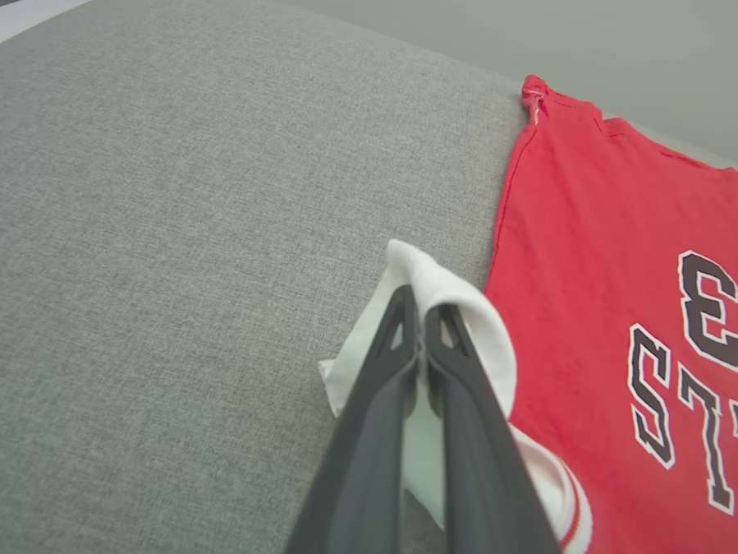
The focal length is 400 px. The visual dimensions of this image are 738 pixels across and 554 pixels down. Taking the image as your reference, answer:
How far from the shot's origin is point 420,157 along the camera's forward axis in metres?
0.26

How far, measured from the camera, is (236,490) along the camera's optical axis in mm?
150

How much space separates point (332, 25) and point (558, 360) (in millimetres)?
351

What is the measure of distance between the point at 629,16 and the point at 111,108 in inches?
23.89

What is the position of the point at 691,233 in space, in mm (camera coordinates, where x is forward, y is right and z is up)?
(265, 232, 32)

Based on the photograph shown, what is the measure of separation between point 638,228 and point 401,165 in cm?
16.7

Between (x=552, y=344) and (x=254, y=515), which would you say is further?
(x=552, y=344)

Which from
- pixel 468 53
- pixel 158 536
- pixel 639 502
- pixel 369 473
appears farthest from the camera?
pixel 468 53

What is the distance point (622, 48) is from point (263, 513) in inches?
26.61

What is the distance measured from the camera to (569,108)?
335 millimetres

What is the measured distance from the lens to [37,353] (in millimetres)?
163

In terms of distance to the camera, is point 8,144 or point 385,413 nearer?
point 385,413

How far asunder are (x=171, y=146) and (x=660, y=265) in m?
0.30

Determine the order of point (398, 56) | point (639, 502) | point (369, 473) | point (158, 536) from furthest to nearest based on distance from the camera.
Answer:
point (398, 56), point (639, 502), point (158, 536), point (369, 473)

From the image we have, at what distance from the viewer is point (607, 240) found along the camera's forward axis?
0.24 m

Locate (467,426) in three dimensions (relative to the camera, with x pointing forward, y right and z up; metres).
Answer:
(0.066, 0.016, -0.025)

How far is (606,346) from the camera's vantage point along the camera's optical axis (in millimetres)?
200

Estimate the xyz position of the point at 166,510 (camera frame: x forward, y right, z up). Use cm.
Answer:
(14.5, -7.0, -8.1)

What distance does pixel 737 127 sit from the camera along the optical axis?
21.35 inches

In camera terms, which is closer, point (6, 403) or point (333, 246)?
point (6, 403)

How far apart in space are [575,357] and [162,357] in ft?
0.62

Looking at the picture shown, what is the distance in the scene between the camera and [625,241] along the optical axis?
0.806ft

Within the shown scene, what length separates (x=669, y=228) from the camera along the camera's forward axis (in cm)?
26.3
